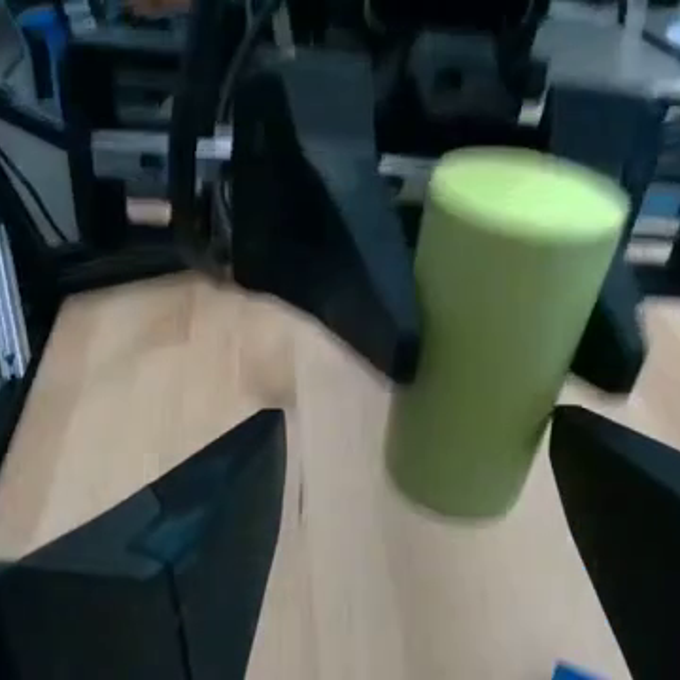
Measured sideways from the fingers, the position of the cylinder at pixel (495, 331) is 1.2 cm to the right.
